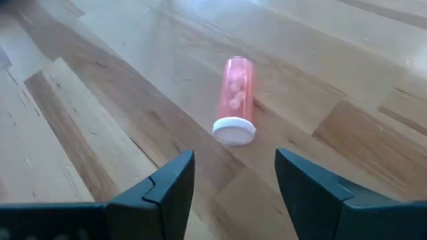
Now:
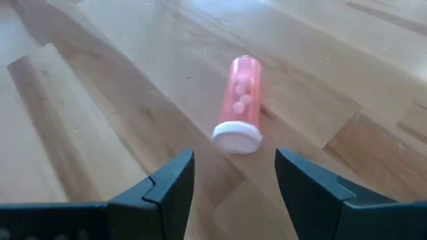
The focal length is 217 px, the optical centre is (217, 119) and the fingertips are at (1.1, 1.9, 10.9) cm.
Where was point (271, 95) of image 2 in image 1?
[262, 89]
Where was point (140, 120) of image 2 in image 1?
[147, 122]
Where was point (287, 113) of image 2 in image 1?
[278, 105]
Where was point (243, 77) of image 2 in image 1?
[236, 76]
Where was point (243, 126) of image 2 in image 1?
[239, 121]
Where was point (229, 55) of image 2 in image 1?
[223, 55]
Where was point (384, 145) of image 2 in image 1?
[366, 127]
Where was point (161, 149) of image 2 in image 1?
[168, 146]
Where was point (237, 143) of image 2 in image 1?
[234, 135]
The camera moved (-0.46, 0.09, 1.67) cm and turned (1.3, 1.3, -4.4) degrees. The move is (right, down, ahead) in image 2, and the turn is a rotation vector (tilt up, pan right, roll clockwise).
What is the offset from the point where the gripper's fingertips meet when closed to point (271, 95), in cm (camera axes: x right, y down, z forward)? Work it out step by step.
Same point in image 1: (262, 89)
Lens distortion: small
Without the rotation = (262, 89) rotated by (-1.3, -1.3, 4.4) degrees = (259, 97)
Parallax in x = 259 - 271 = -12 px
Pixels from centre = 259 - 217 = 42 px
Depth = (focal length × move right - pixels from centre × move ahead) / parallax = (217 × (-0.46) - 42 × 1.67) / (-12) = (-99.82 - 70.14) / (-12) = -169.96 / (-12) = 14.2 cm
Right of the camera = (x - centre x) × depth / focal length = (271 - 217) × 14.2 / 217 = 3.5 cm
Down from the camera = (y - centre y) × depth / focal length = (95 - 119) × 14.2 / 217 = -1.6 cm
Offset = (right, down, depth) - fingertips = (3.5, -1.6, 14.2) - (1.1, 1.9, 10.9) = (2.4, -3.5, 3.3) cm
Is that point where the fingertips would close? no
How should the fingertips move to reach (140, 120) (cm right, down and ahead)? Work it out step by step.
Same point in image 1: (147, 122)
Lens distortion: small
Without the rotation = (147, 122) rotated by (-1.3, -1.3, 4.4) degrees = (141, 121)
Parallax in x = 141 - 140 = 1 px, too small to triangulate
Estimated depth ≈ 15.2 cm
Right of the camera = (x - centre x) × depth / focal length = (140 - 217) × 15.2 / 217 = -5.4 cm
Down from the camera = (y - centre y) × depth / focal length = (120 - 119) × 15.2 / 217 = 0.1 cm
Offset = (right, down, depth) - fingertips = (-5.4, 0.1, 15.2) - (1.1, 1.9, 10.9) = (-6.5, -1.8, 4.3) cm
Is that point where the fingertips would close? no
